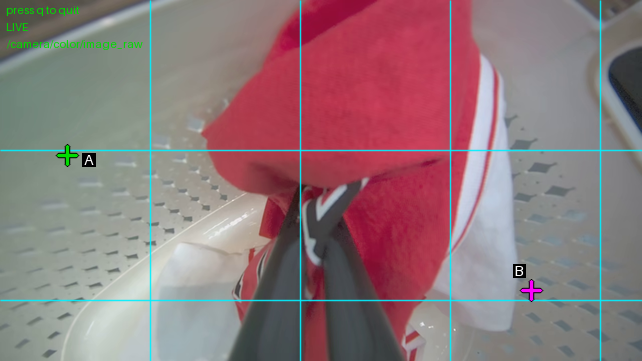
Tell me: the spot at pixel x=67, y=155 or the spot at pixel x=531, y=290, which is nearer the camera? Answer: the spot at pixel x=67, y=155
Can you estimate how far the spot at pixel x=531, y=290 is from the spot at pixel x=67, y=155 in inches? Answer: approximately 8.2in
